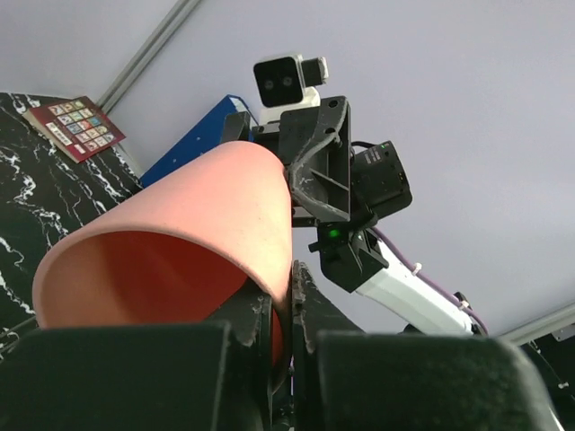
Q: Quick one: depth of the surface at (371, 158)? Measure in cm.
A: 34 centimetres
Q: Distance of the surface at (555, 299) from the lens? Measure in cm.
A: 74 centimetres
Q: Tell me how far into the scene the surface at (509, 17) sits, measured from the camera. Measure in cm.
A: 64 centimetres
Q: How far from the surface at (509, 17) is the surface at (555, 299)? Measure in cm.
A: 58 centimetres
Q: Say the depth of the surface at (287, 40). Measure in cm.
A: 75 centimetres
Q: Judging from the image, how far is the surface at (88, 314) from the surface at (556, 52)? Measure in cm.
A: 83 centimetres
